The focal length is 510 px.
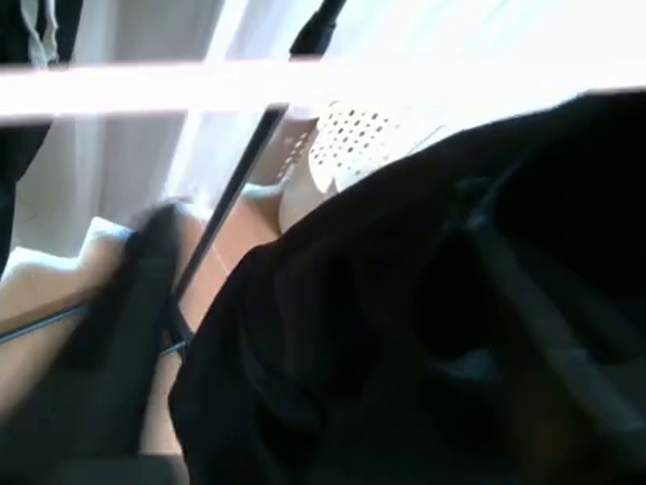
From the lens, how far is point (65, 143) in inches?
32.46

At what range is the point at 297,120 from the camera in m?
1.167

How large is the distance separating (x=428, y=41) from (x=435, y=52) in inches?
2.03

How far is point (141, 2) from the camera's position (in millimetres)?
638

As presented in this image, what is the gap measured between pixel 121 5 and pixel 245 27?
0.618ft

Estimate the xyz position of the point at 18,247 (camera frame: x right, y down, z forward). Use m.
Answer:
(-0.672, 0.010, 1.066)

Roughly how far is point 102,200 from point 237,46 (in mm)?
475

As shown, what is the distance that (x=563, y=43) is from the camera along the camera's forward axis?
4.311 feet

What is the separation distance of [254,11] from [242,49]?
0.241ft

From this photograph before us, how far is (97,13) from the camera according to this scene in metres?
0.642

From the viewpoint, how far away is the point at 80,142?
0.843 m

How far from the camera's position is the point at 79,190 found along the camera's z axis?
95.4cm

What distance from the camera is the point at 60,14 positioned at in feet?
1.016

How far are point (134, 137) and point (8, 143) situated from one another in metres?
0.592

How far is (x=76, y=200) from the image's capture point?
3.186ft

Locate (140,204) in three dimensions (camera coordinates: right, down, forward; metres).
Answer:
(-0.401, -0.083, 1.085)

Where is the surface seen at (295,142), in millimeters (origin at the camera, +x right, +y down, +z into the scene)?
(-69, -246, 1242)
